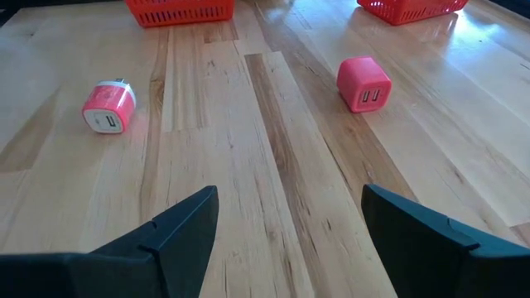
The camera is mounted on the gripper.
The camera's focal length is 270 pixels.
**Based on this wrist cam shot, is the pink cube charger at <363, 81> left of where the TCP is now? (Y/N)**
N

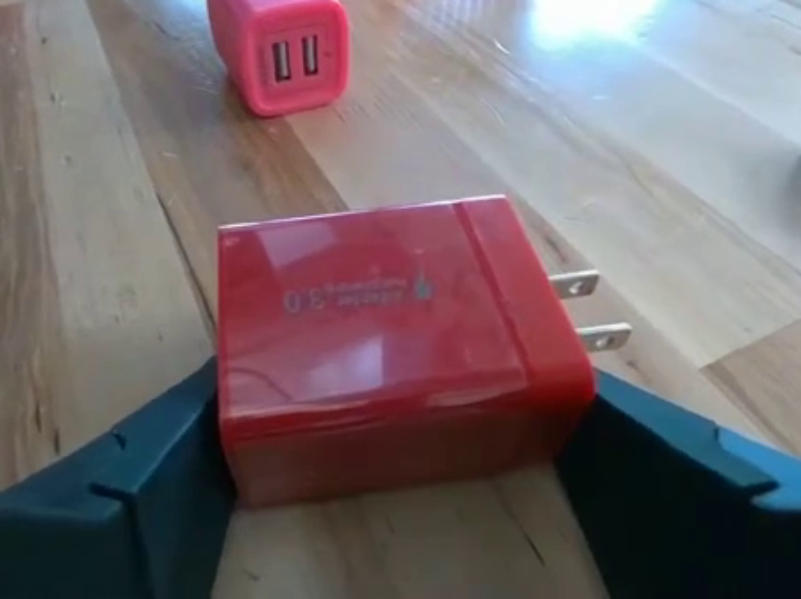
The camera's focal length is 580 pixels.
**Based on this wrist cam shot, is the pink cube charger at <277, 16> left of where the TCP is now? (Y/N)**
Y

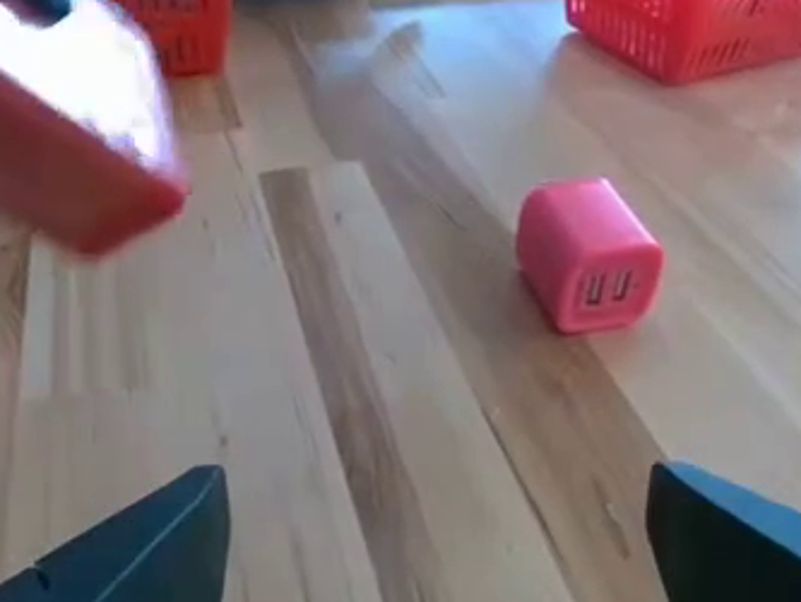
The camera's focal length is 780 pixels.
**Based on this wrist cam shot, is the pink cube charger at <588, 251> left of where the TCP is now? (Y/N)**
N

